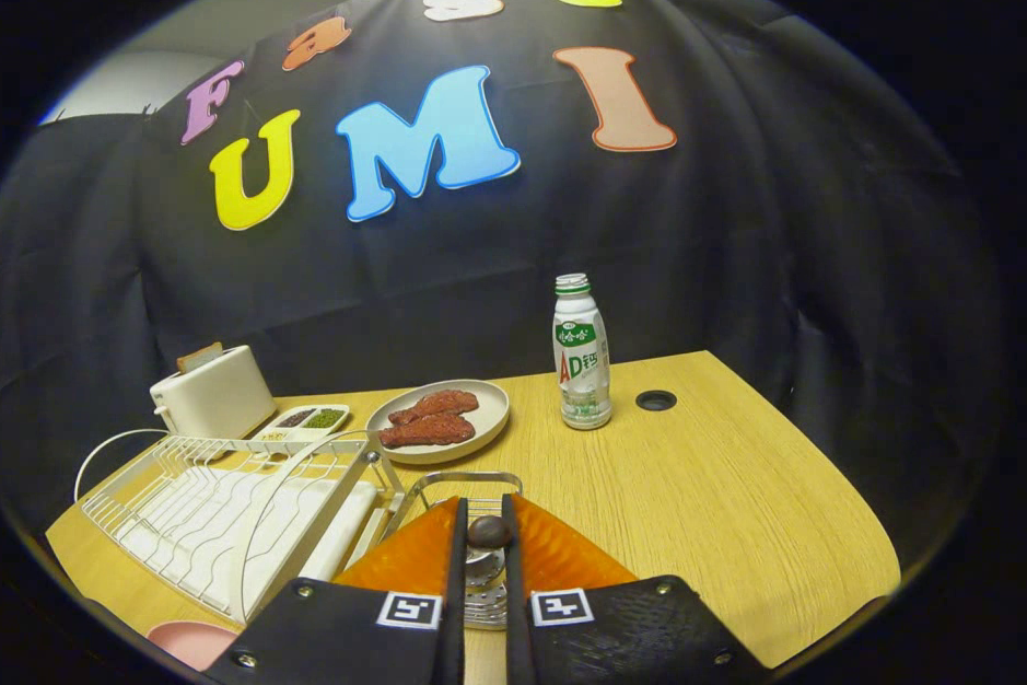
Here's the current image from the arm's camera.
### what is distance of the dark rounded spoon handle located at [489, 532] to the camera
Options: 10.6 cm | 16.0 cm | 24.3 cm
10.6 cm

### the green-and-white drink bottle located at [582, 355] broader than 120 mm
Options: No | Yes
No

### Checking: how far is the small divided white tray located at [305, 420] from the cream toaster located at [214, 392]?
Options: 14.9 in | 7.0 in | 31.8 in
7.0 in

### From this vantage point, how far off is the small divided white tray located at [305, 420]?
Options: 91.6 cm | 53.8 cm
53.8 cm

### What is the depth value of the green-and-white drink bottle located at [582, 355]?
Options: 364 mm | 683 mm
364 mm

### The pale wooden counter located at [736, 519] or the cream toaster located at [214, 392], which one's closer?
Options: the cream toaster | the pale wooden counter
the pale wooden counter

